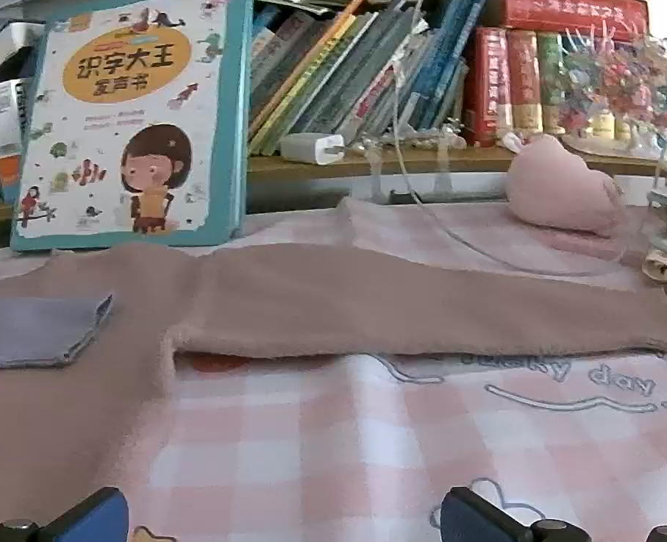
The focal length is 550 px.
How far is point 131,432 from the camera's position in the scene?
212mm

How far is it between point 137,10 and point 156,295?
33.5cm

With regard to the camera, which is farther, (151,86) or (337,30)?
(337,30)

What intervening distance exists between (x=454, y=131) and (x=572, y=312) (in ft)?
1.000

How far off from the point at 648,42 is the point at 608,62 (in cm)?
7.8

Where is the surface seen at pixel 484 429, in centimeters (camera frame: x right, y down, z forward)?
(6.4, 6.4, 21.7)

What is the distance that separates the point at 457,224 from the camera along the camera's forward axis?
1.536ft

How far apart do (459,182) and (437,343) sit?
312mm

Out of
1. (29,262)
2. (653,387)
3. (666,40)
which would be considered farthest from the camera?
(666,40)

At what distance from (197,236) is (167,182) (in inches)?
2.35

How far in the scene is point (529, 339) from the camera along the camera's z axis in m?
0.275

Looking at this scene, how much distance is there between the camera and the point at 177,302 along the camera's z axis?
329 mm

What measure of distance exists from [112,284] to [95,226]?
0.432 feet

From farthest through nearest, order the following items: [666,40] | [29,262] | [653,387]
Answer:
[666,40]
[29,262]
[653,387]

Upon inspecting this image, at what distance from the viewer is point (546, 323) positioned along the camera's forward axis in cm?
28.9

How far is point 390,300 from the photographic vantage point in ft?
1.012

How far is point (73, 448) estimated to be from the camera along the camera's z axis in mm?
203

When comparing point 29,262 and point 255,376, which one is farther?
point 29,262

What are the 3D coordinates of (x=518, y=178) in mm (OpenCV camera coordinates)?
(160, -84, 453)

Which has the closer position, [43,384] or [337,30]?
[43,384]

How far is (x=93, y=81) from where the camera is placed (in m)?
0.490

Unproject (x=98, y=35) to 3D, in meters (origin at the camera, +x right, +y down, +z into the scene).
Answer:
(-0.232, -0.254, 0.496)

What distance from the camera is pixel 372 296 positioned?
0.313 metres
